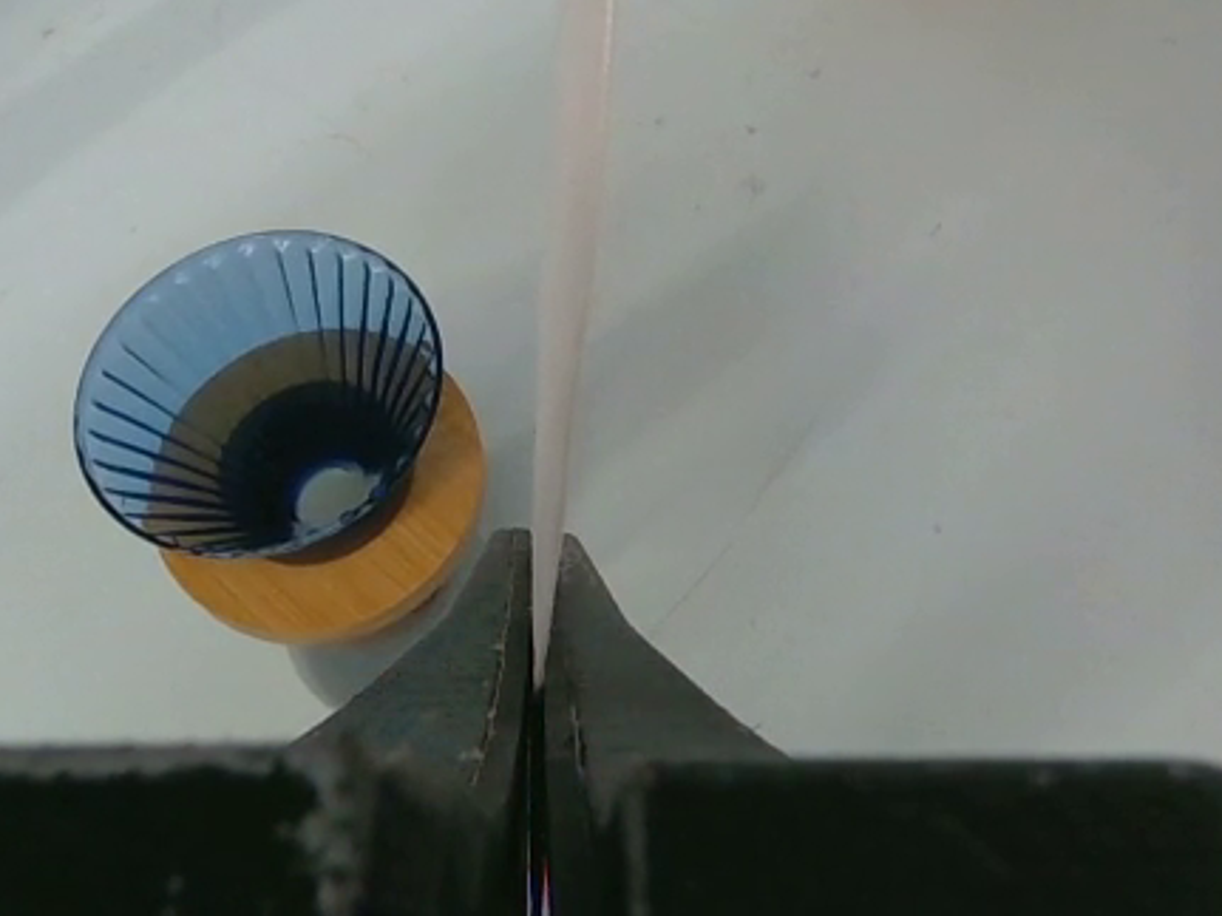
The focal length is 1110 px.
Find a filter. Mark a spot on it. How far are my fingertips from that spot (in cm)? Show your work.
Where the fingertips would meet: pixel (536, 554), depth ≈ 14.9 cm
Filter: pixel (259, 392), depth ≈ 33.5 cm
Ahead = object depth − fingertip depth = 33.5 − 14.9 = 18.6 cm
Right of the fingertips ≈ -8.5 cm
Down from the fingertips ≈ -2.8 cm
Total distance = √(ahead² + right² + down²) = √(18.6² + (-8.5)² + (-2.8)²) = 20.6 cm
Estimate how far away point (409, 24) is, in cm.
62.0
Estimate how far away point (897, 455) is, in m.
0.470
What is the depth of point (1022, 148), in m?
0.540
